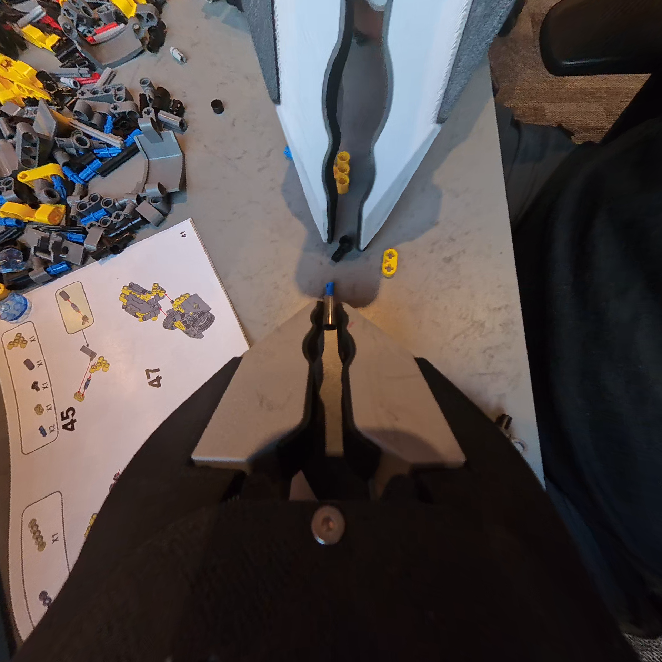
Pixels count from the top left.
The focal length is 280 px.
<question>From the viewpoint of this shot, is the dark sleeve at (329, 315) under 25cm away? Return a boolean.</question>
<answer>True</answer>
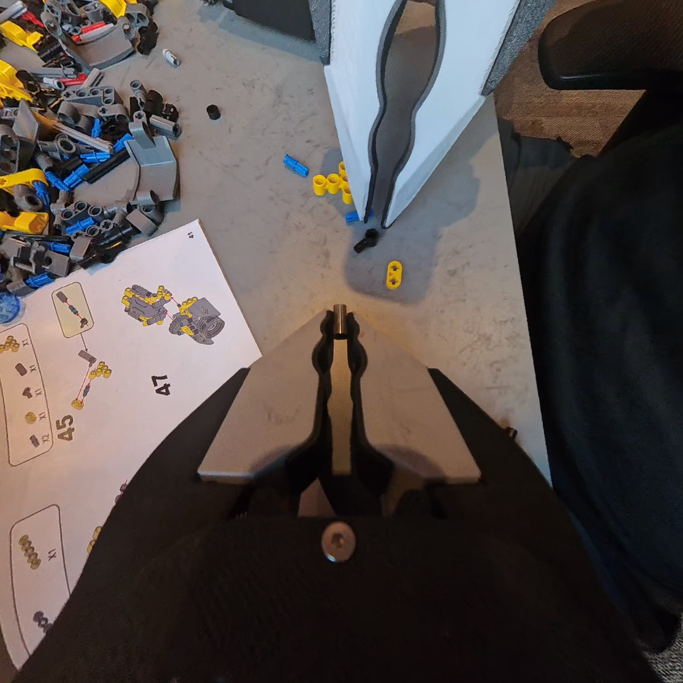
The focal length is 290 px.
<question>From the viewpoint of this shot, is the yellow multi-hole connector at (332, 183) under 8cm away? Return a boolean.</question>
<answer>False</answer>
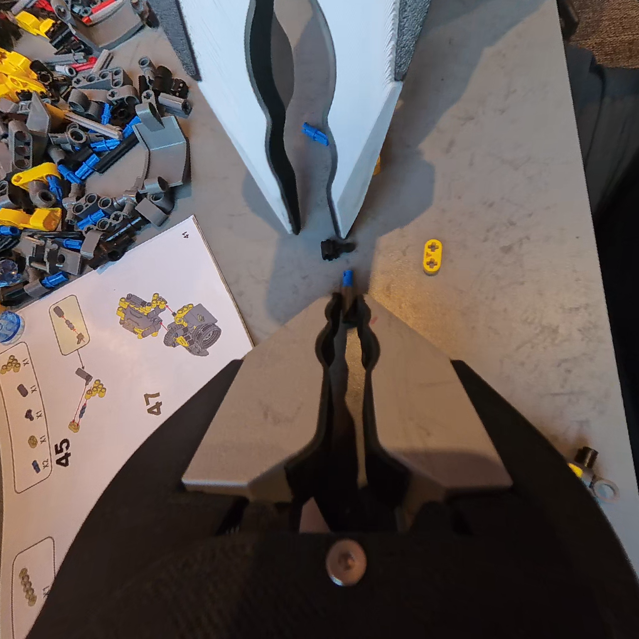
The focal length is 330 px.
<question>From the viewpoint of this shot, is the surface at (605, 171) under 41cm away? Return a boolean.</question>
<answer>True</answer>
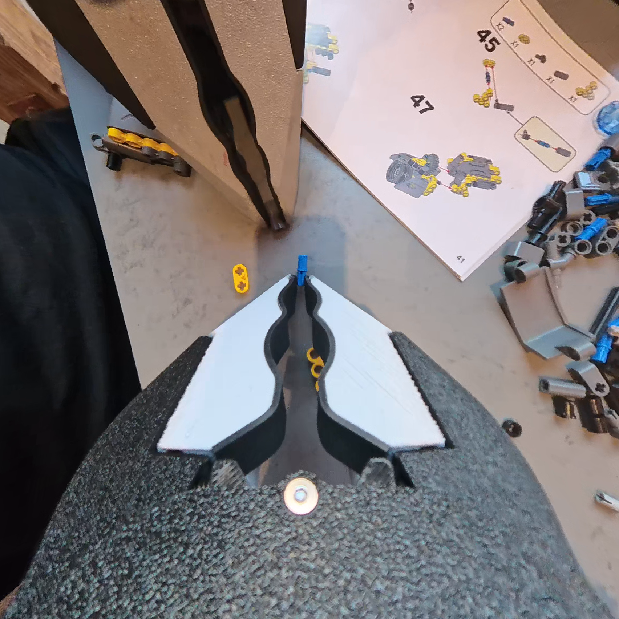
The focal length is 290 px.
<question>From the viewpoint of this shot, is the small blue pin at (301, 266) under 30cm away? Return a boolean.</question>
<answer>True</answer>
